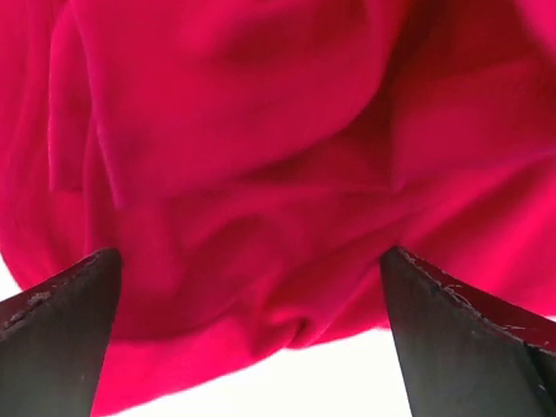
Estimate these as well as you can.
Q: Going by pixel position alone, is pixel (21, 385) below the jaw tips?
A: Yes.
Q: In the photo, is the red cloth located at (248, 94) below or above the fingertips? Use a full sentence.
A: In the photo, the red cloth located at (248, 94) is above the fingertips.
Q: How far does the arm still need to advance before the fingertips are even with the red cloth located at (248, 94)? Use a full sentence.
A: The forward offset of the red cloth located at (248, 94) from the gripper's fingertips along the tool axis is 1 in.
